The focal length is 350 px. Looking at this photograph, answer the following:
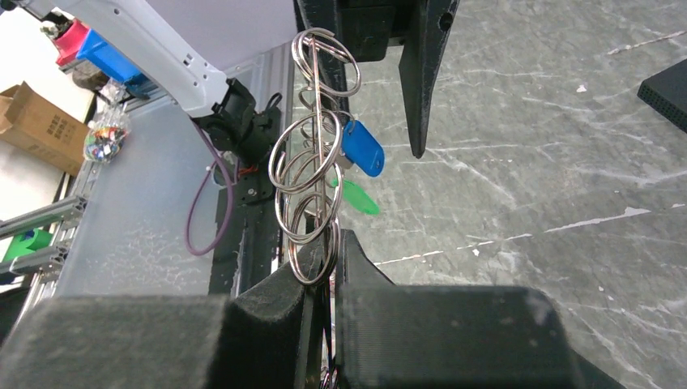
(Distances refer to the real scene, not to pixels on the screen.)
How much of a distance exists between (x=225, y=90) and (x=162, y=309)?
0.513m

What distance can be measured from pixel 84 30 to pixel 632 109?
148.1 cm

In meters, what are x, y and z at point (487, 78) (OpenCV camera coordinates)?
(0.204, -0.170, 0.518)

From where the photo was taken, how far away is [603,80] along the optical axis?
17.52 inches

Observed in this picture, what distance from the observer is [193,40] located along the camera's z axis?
744mm

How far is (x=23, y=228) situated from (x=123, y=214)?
311 mm

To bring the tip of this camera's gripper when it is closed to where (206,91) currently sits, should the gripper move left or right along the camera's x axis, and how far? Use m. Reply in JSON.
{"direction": "left", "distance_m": 0.185}

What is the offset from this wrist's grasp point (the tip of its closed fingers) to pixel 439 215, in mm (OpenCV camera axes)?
(119, 10, 294)

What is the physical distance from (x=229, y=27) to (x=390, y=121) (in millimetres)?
429

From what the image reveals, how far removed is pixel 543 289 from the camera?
361mm

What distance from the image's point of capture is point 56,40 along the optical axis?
115.9 cm

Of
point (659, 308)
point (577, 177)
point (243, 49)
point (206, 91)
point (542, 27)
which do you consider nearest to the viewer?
point (659, 308)

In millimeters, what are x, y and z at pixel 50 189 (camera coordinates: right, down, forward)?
(-2008, -25, 2332)

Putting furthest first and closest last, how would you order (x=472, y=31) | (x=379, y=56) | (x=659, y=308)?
(x=472, y=31), (x=659, y=308), (x=379, y=56)

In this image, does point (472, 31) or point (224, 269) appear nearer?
point (224, 269)

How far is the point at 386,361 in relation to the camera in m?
0.030

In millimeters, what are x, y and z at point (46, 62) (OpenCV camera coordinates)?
(-2138, -917, 2451)

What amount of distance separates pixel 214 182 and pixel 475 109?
457 millimetres

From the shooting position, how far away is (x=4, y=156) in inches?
84.09

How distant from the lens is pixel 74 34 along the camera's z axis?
1.131m

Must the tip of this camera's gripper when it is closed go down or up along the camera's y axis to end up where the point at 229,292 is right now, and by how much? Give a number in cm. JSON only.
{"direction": "down", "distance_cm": 12.5}

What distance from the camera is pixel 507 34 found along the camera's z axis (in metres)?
0.543

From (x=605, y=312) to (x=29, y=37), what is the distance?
11.114 feet

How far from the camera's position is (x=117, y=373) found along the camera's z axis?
0.097ft

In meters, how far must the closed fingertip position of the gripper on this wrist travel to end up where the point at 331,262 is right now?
0.045

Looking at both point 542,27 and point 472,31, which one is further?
point 472,31
